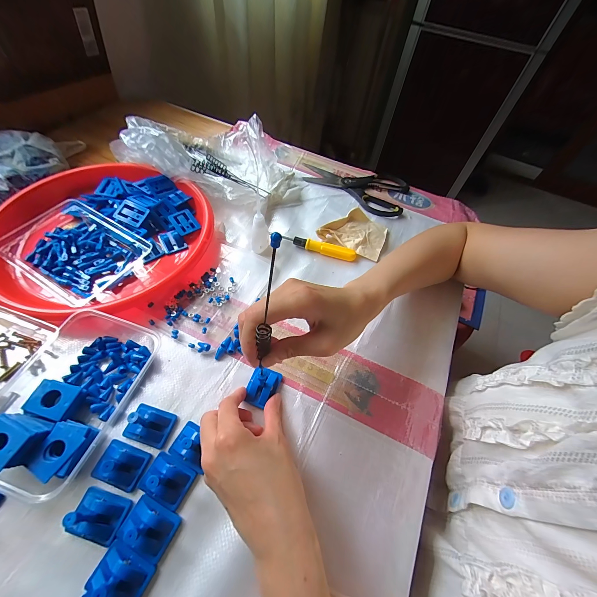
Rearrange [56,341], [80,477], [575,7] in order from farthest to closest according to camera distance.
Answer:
1. [575,7]
2. [56,341]
3. [80,477]

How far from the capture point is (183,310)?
0.367 m

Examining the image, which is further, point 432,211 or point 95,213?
point 432,211

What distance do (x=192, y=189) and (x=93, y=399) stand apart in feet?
1.114

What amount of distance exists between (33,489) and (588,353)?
474mm

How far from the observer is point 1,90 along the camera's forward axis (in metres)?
0.510

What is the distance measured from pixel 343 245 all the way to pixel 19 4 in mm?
692

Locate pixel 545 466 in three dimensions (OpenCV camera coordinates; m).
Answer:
(0.184, 0.125, 0.205)

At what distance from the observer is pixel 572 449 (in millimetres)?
194

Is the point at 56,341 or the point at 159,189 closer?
the point at 56,341

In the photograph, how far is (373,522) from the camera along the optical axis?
257 mm

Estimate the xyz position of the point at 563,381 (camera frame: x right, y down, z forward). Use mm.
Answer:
(221, 69, 228)

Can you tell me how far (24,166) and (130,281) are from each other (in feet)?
0.942

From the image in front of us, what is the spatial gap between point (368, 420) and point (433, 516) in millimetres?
146

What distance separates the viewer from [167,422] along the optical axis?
0.950 feet

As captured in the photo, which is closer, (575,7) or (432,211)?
(432,211)

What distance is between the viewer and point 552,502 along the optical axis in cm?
20.1

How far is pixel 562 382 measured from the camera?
22.9cm

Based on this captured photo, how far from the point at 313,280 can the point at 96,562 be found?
0.370 metres

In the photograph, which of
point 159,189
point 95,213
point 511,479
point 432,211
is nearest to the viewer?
point 511,479

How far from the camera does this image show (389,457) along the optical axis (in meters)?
0.290

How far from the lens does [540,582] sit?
192 mm

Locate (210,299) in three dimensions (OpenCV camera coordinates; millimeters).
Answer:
(-121, 1, 377)
